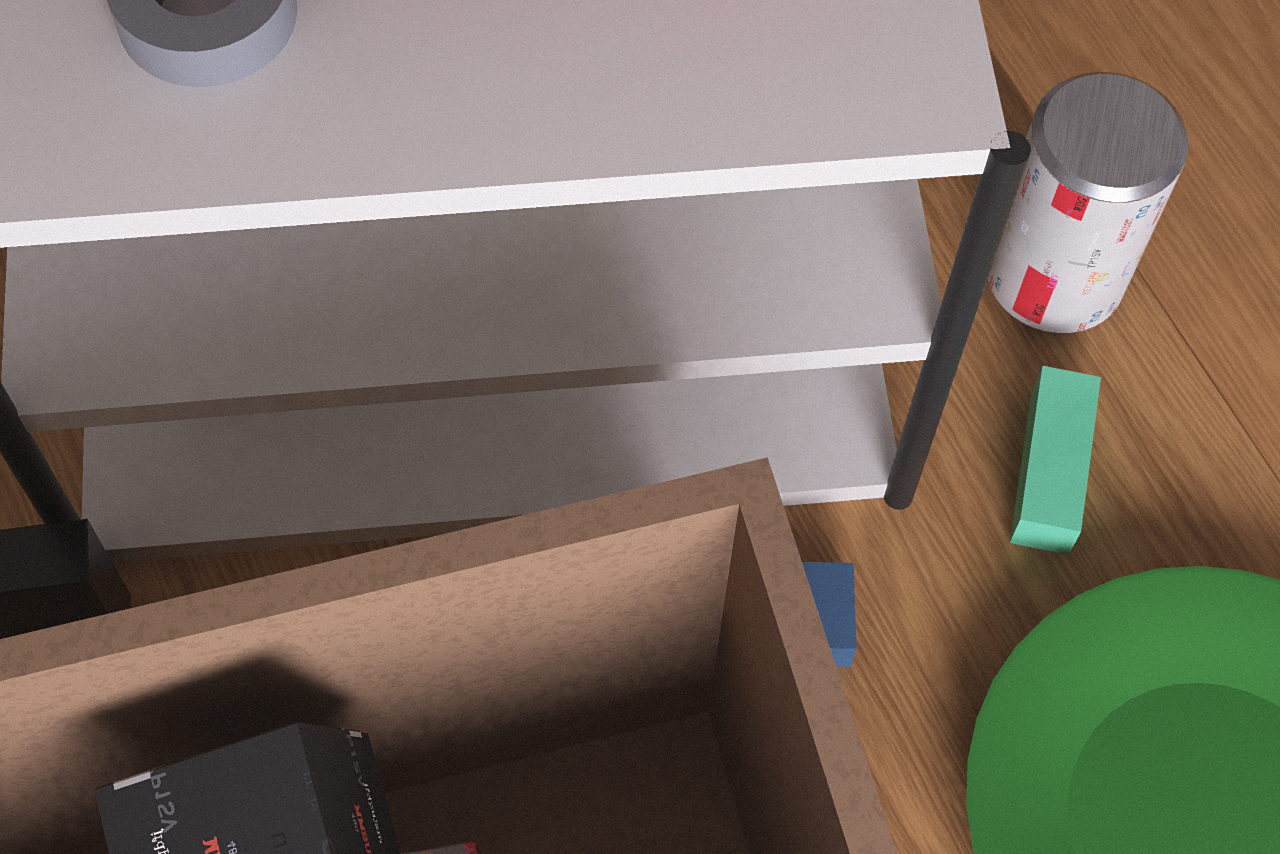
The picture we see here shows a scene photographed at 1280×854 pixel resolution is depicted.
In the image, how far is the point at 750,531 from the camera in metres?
0.658

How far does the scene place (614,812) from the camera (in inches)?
32.94

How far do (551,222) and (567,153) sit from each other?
0.143 m

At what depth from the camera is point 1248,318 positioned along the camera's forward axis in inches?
65.65

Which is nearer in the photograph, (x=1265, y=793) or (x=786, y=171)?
(x=786, y=171)

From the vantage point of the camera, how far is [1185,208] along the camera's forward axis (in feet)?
5.623

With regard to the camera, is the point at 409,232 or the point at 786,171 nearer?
the point at 786,171

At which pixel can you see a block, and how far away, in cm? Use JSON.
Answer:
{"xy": [1055, 460], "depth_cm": 88.6}

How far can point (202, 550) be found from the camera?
88.3 centimetres

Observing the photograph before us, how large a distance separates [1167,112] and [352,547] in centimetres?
39.9

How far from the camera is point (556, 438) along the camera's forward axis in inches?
35.43

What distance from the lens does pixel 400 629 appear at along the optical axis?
0.681 metres

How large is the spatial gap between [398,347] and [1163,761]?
366mm

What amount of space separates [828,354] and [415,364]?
0.158m

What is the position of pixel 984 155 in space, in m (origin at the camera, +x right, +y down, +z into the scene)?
(0.113, -0.089, 0.660)

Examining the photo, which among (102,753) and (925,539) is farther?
(925,539)

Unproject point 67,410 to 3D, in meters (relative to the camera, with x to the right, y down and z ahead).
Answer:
(-0.215, -0.006, 0.756)

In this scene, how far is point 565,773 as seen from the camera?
84.4 centimetres
